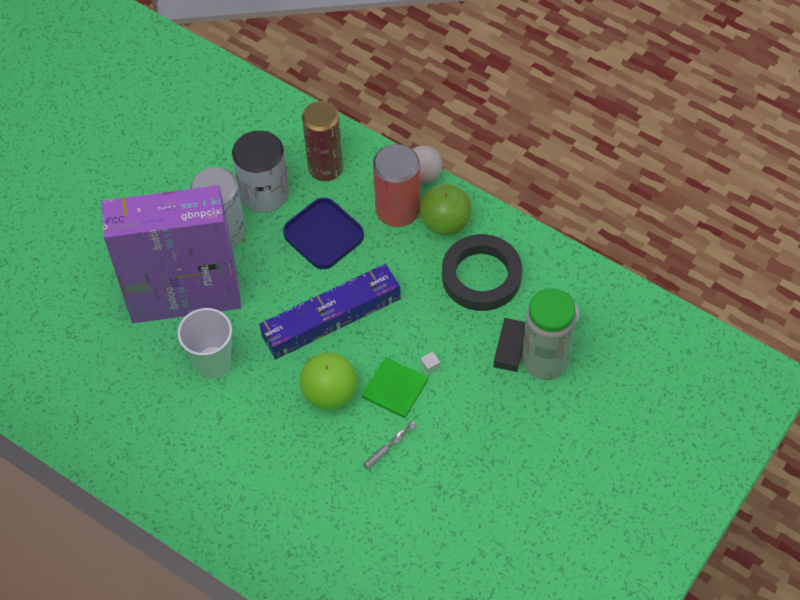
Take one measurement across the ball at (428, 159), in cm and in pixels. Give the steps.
Real span ≈ 5.1 cm
Opposite edges: (426, 146), (433, 181)
Span in pixels = √((433 − 426)² + (181 − 146)²) = 36 px
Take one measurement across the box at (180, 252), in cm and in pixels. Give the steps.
Real span ≈ 15.8 cm
Opposite edges: (112, 262), (231, 246)
Span in pixels = √((231 − 112)² + (262 − 246)²) = 120 px
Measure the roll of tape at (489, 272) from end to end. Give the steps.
Real span ≈ 11.2 cm
Opposite edges: (442, 272), (521, 272)
Span in pixels = 521 − 442 = 79 px
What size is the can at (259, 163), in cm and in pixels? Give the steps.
Real span ≈ 12.2 cm
Opposite edges: (254, 131), (267, 211)
Span in pixels = √((267 − 254)² + (211 − 131)²) = 81 px
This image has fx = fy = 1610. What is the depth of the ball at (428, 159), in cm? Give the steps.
Distance = focal length × real span ÷ span in pixels = 1610 × 5.1 ÷ 36 = 228.1 cm
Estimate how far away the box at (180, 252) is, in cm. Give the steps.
Distance = focal length × real span ÷ span in pixels = 1610 × 15.8 ÷ 120 = 212.0 cm
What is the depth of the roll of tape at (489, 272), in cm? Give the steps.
Distance = focal length × real span ÷ span in pixels = 1610 × 11.2 ÷ 79 = 228.3 cm
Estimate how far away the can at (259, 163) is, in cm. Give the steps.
Distance = focal length × real span ÷ span in pixels = 1610 × 12.2 ÷ 81 = 242.5 cm
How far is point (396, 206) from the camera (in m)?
2.295
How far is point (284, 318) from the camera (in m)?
2.228
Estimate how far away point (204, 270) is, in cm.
218.1
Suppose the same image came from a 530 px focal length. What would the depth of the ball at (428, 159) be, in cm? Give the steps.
Distance = focal length × real span ÷ span in pixels = 530 × 5.1 ÷ 36 = 75.1 cm
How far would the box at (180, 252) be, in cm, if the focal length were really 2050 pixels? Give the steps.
Distance = focal length × real span ÷ span in pixels = 2050 × 15.8 ÷ 120 = 269.9 cm
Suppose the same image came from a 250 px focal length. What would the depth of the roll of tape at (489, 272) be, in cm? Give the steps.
Distance = focal length × real span ÷ span in pixels = 250 × 11.2 ÷ 79 = 35.4 cm
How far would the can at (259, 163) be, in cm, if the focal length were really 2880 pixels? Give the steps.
Distance = focal length × real span ÷ span in pixels = 2880 × 12.2 ÷ 81 = 433.8 cm
